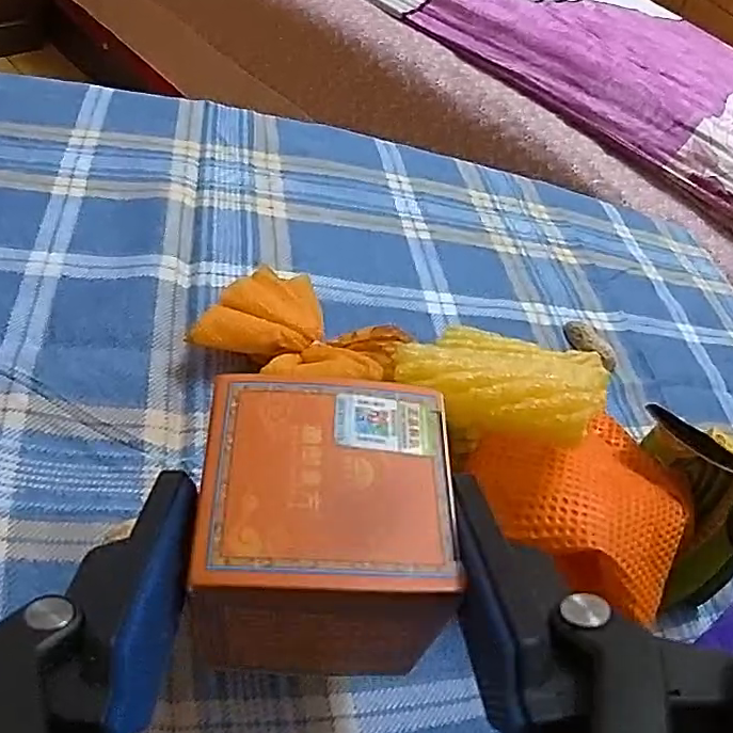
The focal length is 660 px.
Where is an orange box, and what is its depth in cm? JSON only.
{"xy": [324, 555], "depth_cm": 9.6}
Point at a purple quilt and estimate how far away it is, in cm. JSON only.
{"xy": [615, 64], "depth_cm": 77.3}
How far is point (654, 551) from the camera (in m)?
0.156
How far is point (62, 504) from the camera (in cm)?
15.6
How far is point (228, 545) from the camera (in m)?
0.097
